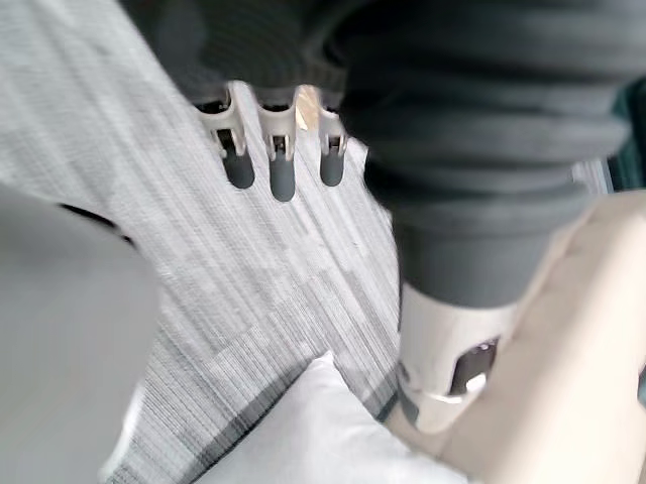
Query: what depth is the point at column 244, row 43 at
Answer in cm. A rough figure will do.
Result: 7
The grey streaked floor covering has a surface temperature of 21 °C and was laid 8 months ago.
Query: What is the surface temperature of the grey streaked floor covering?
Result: Its surface temperature is 21 °C.
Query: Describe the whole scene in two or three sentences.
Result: The view looks down past dark robot parts, with gripper fingertips at the top and a black ribbed sleeve on the right. Below is a grey streaked floor, with a white pillow at the bottom and a smooth pale grey shape on the left. A long beige padded-looking surface runs along the right side.
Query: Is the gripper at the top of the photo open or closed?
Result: The gripper looks open, with its visible fingers extended.
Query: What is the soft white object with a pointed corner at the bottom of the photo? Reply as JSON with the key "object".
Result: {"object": "pillow"}
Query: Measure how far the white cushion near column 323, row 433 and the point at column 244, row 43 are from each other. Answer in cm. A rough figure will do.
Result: 62
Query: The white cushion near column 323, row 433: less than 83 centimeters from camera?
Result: yes
